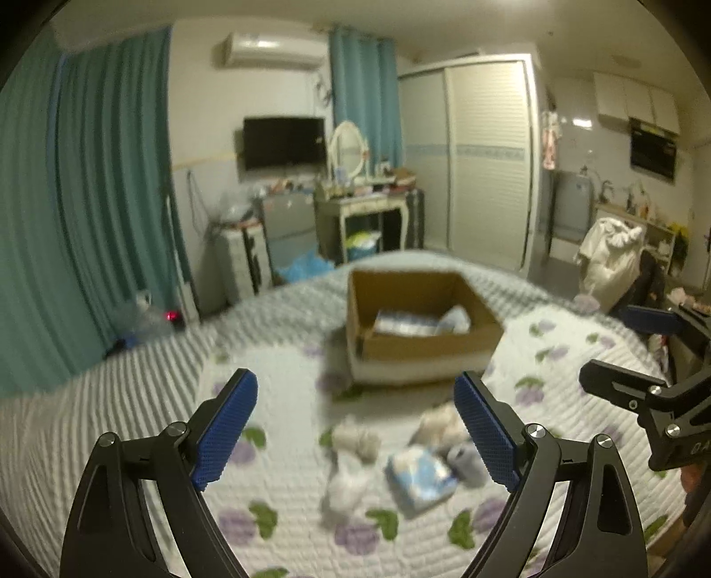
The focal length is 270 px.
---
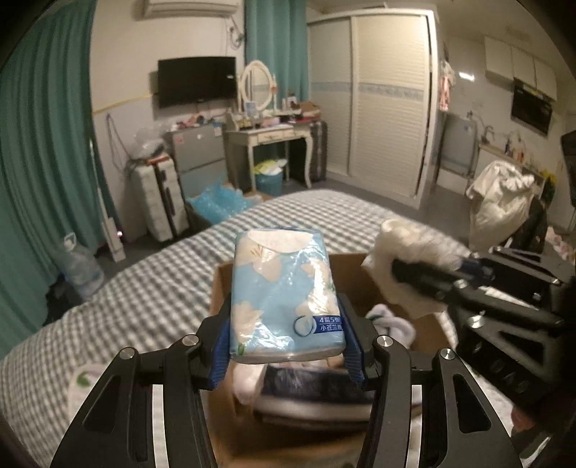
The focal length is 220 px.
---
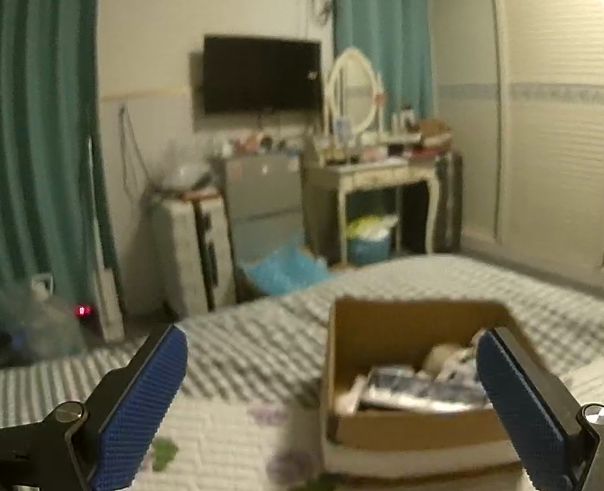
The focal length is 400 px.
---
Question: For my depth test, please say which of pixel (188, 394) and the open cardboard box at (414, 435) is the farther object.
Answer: pixel (188, 394)

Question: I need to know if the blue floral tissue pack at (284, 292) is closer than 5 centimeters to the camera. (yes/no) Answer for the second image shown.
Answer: no

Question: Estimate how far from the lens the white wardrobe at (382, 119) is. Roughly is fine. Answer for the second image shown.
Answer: 174 centimeters

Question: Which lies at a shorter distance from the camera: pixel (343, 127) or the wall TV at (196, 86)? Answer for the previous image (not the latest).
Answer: the wall TV at (196, 86)

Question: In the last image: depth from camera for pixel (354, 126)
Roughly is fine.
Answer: 238 centimeters

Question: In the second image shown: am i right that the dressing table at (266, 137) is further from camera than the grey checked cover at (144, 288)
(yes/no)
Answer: yes

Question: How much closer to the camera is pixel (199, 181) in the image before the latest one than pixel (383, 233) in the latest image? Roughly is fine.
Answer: 78 centimeters

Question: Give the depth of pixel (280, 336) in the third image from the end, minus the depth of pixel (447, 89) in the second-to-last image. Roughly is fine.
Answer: -88 centimeters

